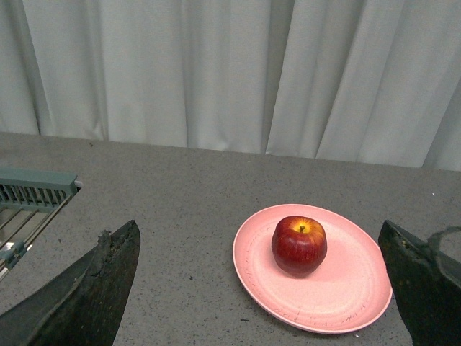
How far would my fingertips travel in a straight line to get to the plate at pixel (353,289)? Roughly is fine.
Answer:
Distance is 0.37 meters.
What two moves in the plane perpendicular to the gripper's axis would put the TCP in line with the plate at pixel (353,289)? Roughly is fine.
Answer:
You'd move 0.16 meters right and 0.27 meters down.
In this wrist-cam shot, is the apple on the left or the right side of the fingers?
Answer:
The apple? right.
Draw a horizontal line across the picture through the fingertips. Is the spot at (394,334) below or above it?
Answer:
In the picture, the spot at (394,334) is below the fingertips.
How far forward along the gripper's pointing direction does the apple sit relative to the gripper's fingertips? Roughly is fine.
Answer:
The apple: 0.20 meters.
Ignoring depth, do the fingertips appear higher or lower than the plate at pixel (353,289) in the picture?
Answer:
The fingertips are higher in the picture.
